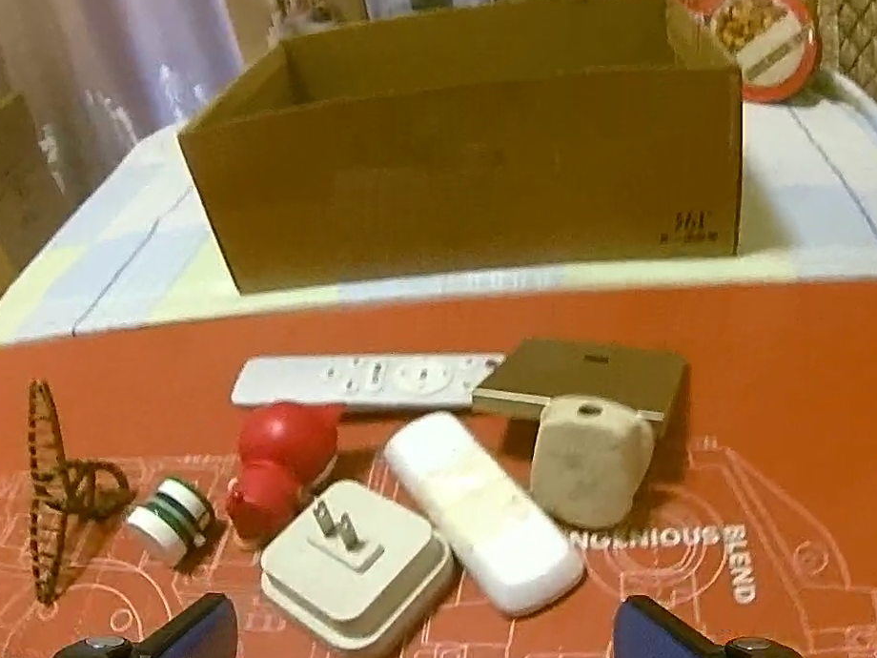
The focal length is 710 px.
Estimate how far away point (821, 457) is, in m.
0.290
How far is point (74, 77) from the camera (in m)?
1.503
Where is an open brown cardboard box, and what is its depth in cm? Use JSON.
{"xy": [475, 155], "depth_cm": 37.9}
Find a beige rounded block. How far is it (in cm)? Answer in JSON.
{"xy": [589, 471], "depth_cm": 27.1}
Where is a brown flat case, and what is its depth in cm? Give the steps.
Pixel: (584, 372)
Endpoints: (487, 374), (685, 394)
Size in the image = sqrt((685 - 487)^2 + (394 - 374)^2) = 199 px
Actual size: about 9.2 cm
Depth = focal length * actual size / size in the image = 710 * 9.2 / 199 = 32.8 cm
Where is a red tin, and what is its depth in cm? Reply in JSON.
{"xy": [762, 22], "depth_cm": 52.6}
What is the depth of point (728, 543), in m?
0.270
